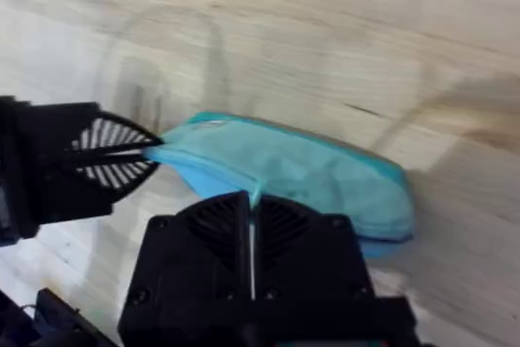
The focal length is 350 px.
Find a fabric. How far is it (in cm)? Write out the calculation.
Location: (232, 154)
Opposite edges: (166, 132), (414, 222)
Apparent size = √((414 - 166)² + (222 - 132)²) = 264 px
Actual size ≈ 21.0 cm
Depth = focal length · actual size / apparent size = 350 · 21.0 / 264 = 27.8 cm
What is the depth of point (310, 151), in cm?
27.1
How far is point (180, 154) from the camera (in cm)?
26.6
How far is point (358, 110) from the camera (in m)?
0.293
